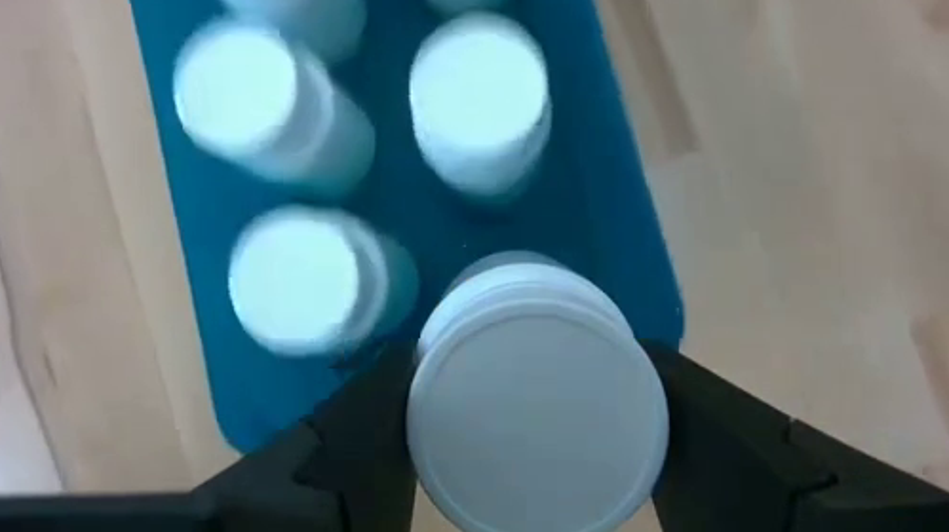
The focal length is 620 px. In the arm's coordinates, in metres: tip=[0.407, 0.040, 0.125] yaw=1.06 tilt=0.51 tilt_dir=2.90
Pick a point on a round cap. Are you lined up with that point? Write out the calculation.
Round cap: pixel (535, 407)
Going straight down, the gripper lands at: (528, 368)
Offset right in the picture ≈ 0.002 m
Offset up in the picture ≈ -0.004 m
Picture right, in the arm's axes = (cos(yaw), sin(yaw)) = (cos(1.06), sin(1.06)) = (0.489, 0.872)
Picture up, in the arm's axes = (-sin(yaw), cos(yaw)) = (-0.872, 0.489)
Move = offset right × picture right + offset up × picture up = 0.002 × (0.489, 0.872) + (-0.004) × (-0.872, 0.489) = (0.004, 0.000) m
New position = tip + move = (0.407, 0.040) + (0.004, 0.000) = (0.411, 0.040) m
Length of the move = √(0.004² + 0.000²) = 0.004 m
Lined up (within 0.02 m)? 0.004 < 0.02, so yes
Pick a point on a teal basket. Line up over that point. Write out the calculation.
Teal basket: pixel (582, 219)
Going straight down, the gripper lands at: (528, 368)
Offset right in the picture ≈ 0.013 m
Offset up in the picture ≈ 0.050 m
Picture right, in the arm's axes = (cos(yaw), sin(yaw)) = (cos(1.06), sin(1.06)) = (0.489, 0.872)
Picture up, in the arm's axes = (-sin(yaw), cos(yaw)) = (-0.872, 0.489)
Move = offset right × picture right + offset up × picture up = 0.013 × (0.489, 0.872) + 0.050 × (-0.872, 0.489) = (-0.037, 0.036) m
New position = tip + move = (0.407, 0.040) + (-0.037, 0.036) = (0.370, 0.076) m
Length of the move = √((-0.037)² + 0.036²) = 0.052 m
Already lined up (within 0.02 m)? 0.052 ≥ 0.02, so no
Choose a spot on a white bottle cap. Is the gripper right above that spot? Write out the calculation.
White bottle cap: pixel (480, 90)
Going straight down, the gripper lands at: (528, 368)
Offset right in the picture ≈ -0.014 m
Offset up in the picture ≈ 0.069 m
Picture right, in the arm's axes = (cos(yaw), sin(yaw)) = (cos(1.06), sin(1.06)) = (0.489, 0.872)
Picture up, in the arm's axes = (-sin(yaw), cos(yaw)) = (-0.872, 0.489)
Move = offset right × picture right + offset up × picture up = -0.014 × (0.489, 0.872) + 0.069 × (-0.872, 0.489) = (-0.067, 0.022) m
New position = tip + move = (0.407, 0.040) + (-0.067, 0.022) = (0.340, 0.062) m
Length of the move = √((-0.067)² + 0.022²) = 0.071 m
Lined up (within 0.02 m)? 0.071 ≥ 0.02, so no
